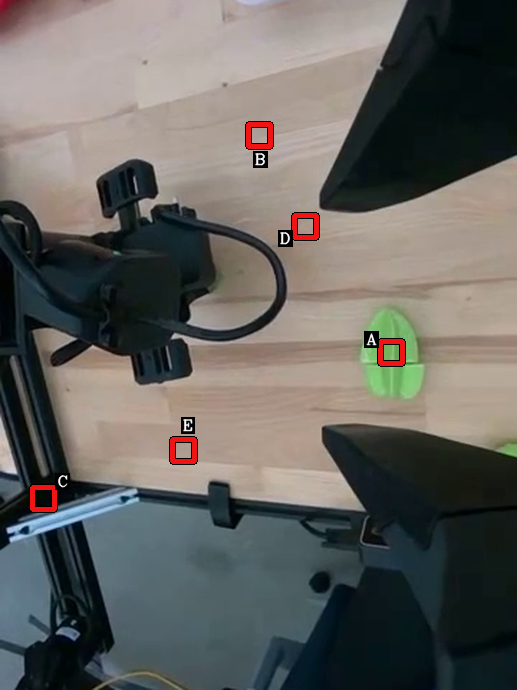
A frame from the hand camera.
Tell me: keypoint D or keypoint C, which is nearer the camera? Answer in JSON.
{"value": "keypoint D"}
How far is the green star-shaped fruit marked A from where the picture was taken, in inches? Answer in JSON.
{"value_in": 15.3}
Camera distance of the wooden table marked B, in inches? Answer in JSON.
{"value_in": 16.5}
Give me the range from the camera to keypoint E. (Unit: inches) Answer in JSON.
{"value_in": 21.4}
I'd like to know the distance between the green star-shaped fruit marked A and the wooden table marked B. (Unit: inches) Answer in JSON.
{"value_in": 8.8}
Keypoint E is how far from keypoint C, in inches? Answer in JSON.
{"value_in": 8.1}
